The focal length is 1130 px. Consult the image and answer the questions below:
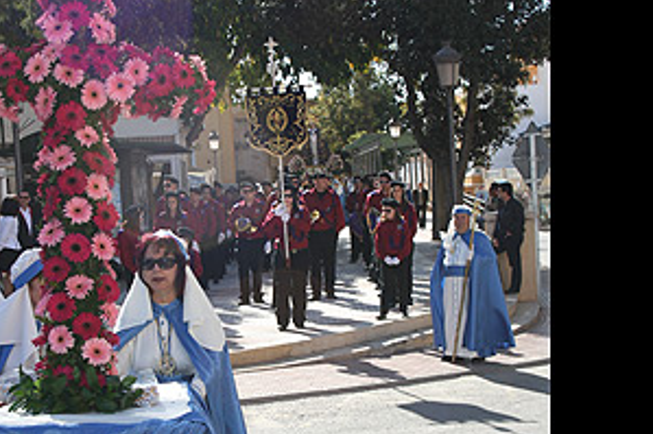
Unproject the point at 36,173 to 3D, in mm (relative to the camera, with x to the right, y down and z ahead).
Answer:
(-1039, -158, 3998)

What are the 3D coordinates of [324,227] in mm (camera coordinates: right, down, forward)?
(-31, 151, 15582)

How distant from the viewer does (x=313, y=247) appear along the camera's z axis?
16.1m

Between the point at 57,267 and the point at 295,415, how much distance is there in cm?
557

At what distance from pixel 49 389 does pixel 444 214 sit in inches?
803

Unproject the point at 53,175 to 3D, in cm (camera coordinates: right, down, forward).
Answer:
(-97, -15, 396)

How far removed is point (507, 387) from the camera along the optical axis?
1006 cm

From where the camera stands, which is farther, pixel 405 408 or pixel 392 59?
pixel 392 59

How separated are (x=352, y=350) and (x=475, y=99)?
15026 millimetres

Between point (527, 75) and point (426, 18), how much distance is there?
9.09 ft

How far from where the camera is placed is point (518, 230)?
16.1m

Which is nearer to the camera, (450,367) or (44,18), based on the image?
(44,18)

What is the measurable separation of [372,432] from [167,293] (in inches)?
164

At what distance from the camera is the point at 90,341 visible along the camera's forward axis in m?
3.87

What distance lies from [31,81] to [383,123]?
186 feet

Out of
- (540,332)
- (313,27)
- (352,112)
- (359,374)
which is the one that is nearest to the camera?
(359,374)

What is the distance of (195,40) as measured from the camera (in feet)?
100

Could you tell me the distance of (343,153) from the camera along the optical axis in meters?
55.8

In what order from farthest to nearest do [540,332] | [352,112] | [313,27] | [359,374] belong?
1. [352,112]
2. [313,27]
3. [540,332]
4. [359,374]

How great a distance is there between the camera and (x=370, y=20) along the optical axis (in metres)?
26.6

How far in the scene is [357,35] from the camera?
27.0 meters

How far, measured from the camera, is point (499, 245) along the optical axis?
1617 cm

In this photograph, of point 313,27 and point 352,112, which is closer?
point 313,27
